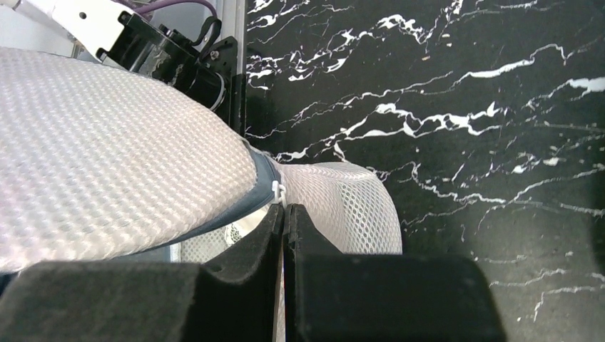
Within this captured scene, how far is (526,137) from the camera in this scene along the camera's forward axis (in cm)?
24.9

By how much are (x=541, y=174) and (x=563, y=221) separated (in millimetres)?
37

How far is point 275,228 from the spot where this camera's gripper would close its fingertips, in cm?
3.5

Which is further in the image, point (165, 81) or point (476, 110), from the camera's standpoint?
point (165, 81)

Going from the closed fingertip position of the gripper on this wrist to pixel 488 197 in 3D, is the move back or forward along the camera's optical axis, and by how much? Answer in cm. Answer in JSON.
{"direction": "forward", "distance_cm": 10.2}

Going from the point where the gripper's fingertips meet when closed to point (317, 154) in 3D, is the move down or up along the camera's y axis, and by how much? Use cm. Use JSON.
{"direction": "up", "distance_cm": 3.8}

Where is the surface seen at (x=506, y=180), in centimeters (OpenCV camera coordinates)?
(16.5, 0.5, 24.8)

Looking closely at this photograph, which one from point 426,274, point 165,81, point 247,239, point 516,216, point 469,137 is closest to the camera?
point 426,274

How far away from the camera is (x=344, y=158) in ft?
1.07

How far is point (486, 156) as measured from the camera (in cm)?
26.0

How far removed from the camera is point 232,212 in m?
0.14

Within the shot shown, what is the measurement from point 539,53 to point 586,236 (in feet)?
0.50

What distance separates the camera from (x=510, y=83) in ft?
0.87

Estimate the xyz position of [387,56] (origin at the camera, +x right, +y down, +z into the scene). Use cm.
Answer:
(9.1, -12.7, 33.2)

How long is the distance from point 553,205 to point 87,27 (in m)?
0.45

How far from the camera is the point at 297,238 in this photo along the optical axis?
100 mm

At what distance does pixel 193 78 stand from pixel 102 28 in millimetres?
103

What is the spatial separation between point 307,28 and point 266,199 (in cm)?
33.1

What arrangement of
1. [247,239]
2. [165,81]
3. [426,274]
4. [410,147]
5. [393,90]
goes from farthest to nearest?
[165,81], [393,90], [410,147], [247,239], [426,274]

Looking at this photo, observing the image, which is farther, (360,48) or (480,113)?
(360,48)

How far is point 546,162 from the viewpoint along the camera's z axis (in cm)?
23.8

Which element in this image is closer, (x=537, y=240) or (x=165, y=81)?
(x=537, y=240)

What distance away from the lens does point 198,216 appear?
0.12m

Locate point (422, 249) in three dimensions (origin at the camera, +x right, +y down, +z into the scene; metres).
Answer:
(0.103, 0.065, 0.266)

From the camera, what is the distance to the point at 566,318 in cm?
21.0

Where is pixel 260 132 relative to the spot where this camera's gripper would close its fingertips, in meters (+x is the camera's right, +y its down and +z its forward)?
(-0.045, -0.071, 0.245)

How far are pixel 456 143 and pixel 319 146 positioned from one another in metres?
0.14
